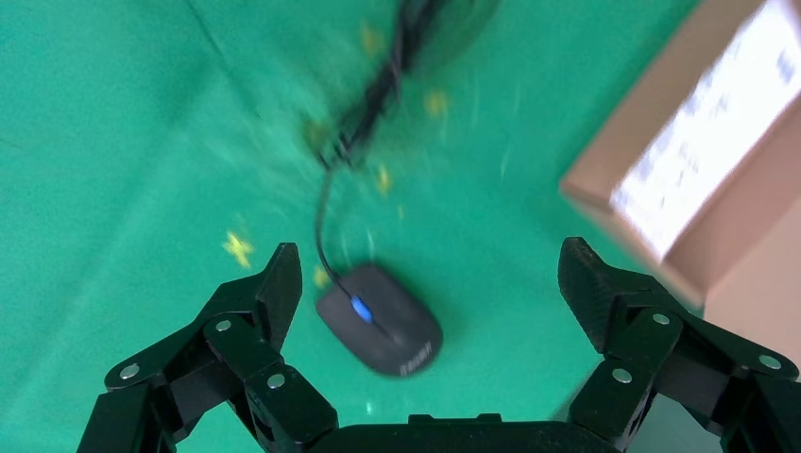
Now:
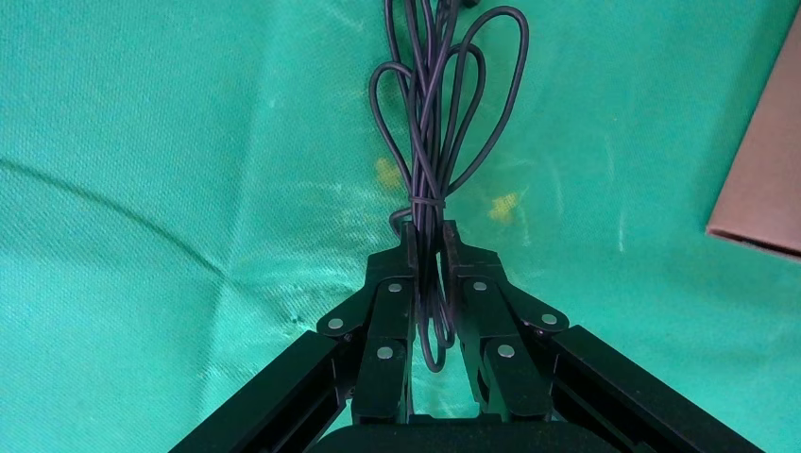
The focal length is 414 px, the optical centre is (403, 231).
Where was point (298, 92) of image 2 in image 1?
out of view
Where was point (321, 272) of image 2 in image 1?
[294, 91]
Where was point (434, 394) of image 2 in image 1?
[340, 227]
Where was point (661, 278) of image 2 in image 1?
[520, 209]
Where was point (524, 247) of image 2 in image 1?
[439, 141]
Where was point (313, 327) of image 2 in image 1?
[272, 132]
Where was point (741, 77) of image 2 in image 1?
[610, 89]
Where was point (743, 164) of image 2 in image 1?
[593, 148]
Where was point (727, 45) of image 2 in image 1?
[608, 63]
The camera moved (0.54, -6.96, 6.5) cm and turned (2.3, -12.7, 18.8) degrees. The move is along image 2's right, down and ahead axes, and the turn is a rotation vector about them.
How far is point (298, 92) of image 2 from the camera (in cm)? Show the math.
In image 1: out of view, so can't triangulate
Depth by eye ≈ 15.1 cm
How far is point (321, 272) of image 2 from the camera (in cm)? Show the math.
In image 1: (294, 91)
Lens distortion: small
Without the rotation = (294, 91) rotated by (-2.3, 12.7, -18.8) degrees = (353, 140)
Disparity in y = 140 − 272 = -132 px
Pixels from centre = 140 − 231 = -91 px
Depth = (focal length × move down − pixels from centre × move ahead) / disparity = (414 × (-6.96) − (-91) × 6.5) / (-132) = (-2881.44 − (-591.5)) / (-132) = -2289.94 / (-132) = 17.3 cm
